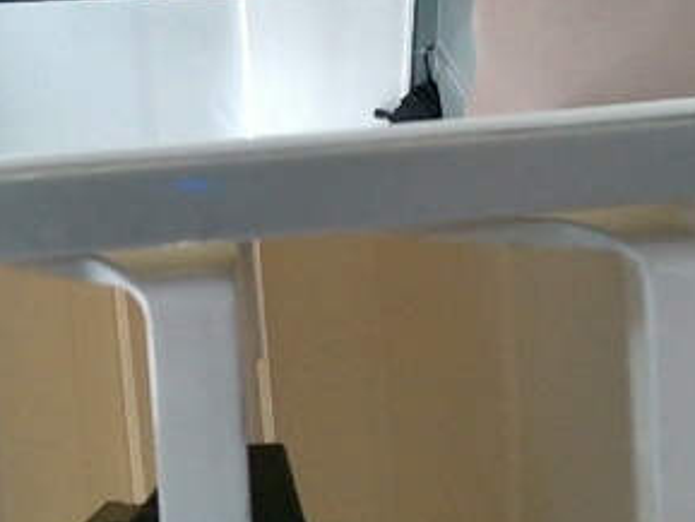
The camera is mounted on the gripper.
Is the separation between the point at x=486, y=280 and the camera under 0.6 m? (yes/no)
yes
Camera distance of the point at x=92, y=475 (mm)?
~243 mm
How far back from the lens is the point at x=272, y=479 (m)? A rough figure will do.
~0.14 m
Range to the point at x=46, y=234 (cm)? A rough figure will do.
~11 cm
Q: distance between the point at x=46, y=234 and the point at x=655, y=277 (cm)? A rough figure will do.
~8 cm
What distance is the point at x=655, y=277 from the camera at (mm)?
~128 mm
